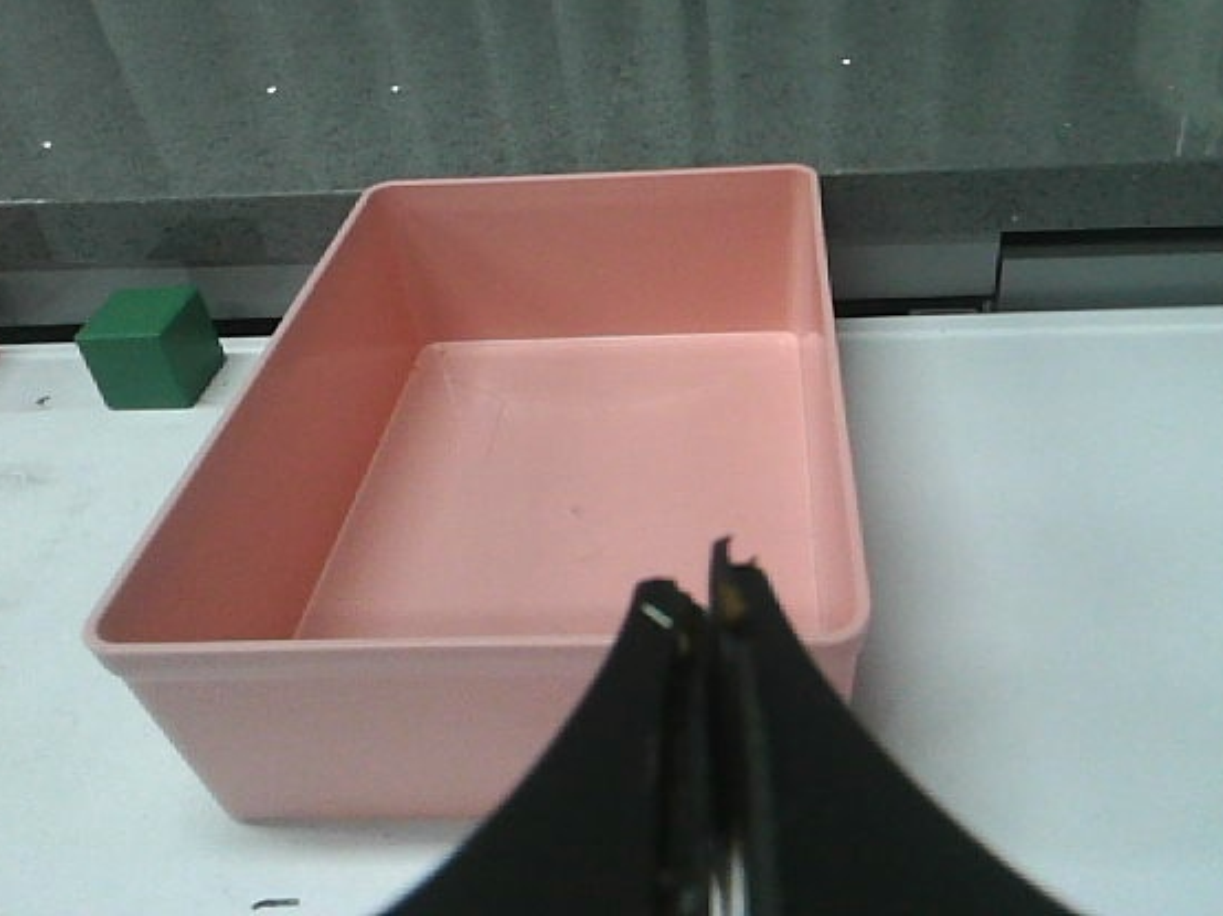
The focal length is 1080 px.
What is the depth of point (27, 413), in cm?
61.2
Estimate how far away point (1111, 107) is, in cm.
63.0
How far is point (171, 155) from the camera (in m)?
0.655
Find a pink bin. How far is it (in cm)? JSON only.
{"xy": [482, 740], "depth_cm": 35.2}
